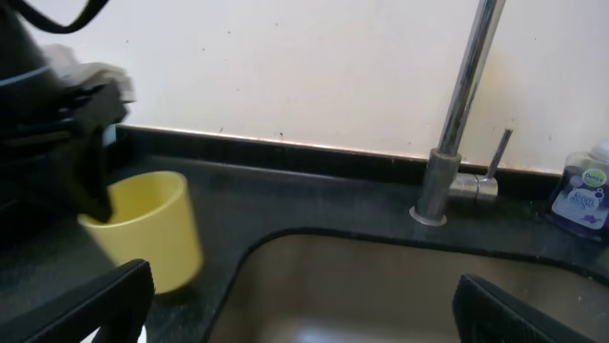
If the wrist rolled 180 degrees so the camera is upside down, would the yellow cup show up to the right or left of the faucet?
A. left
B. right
B
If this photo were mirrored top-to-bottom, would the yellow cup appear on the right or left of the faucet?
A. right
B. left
B
